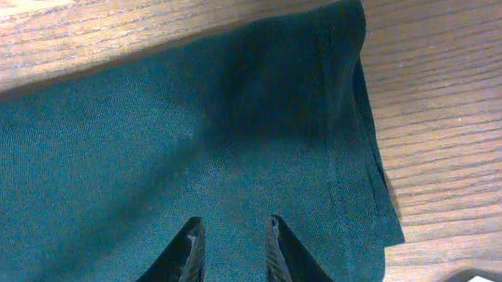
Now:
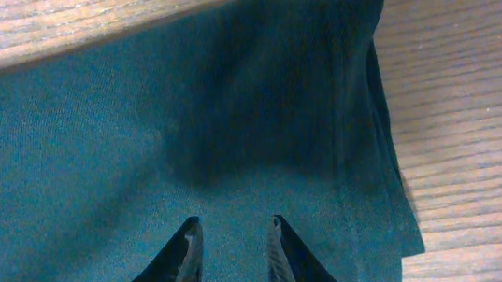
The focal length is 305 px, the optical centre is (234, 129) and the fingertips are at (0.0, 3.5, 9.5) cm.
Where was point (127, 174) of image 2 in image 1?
[147, 174]
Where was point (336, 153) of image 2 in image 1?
[328, 157]
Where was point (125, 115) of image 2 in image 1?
[147, 123]
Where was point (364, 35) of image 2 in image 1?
[351, 56]
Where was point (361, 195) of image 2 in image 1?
[349, 193]
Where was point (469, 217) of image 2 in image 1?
[444, 212]
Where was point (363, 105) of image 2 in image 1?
[350, 116]
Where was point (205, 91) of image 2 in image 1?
[217, 103]
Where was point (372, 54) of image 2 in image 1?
[359, 72]
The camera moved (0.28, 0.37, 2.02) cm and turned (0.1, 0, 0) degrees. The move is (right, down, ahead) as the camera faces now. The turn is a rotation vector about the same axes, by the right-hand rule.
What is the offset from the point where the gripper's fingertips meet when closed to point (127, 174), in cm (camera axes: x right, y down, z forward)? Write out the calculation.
Same point in image 1: (147, 174)
Lens distortion: small
Without the rotation = (147, 174) rotated by (-0.1, 0, 0) degrees = (147, 175)
Disparity in x = 147 - 127 = 20 px
Pixels from centre = 147 - 234 = -87 px
Depth = (focal length * move right - pixels from centre * move ahead) / disparity = (305 * 0.28 - (-87) * 2.02) / 20 = (85.4 - (-175.74)) / 20 = 261.14 / 20 = 13.1 cm
Right of the camera = (x - centre x) * depth / focal length = (127 - 234) * 13.1 / 305 = -4.6 cm
Down from the camera = (y - centre y) * depth / focal length = (174 - 129) * 13.1 / 305 = 1.9 cm
Offset = (right, down, depth) - fingertips = (-4.6, 1.9, 13.1) - (0.0, 3.5, 9.5) = (-4.6, -1.6, 3.6) cm
Between the fingers? no
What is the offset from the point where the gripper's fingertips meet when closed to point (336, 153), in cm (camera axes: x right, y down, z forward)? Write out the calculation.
Same point in image 1: (328, 157)
Lens distortion: small
Without the rotation = (328, 157) rotated by (-0.1, 0, 0) degrees = (328, 158)
Disparity in x = 328 - 336 = -8 px, too small to triangulate
Depth by eye ≈ 13.2 cm
Right of the camera = (x - centre x) * depth / focal length = (336 - 234) * 13.2 / 305 = 4.4 cm
Down from the camera = (y - centre y) * depth / focal length = (153 - 129) * 13.2 / 305 = 1.0 cm
Offset = (right, down, depth) - fingertips = (4.4, 1.0, 13.2) - (0.0, 3.5, 9.5) = (4.4, -2.5, 3.7) cm
Between the fingers? no
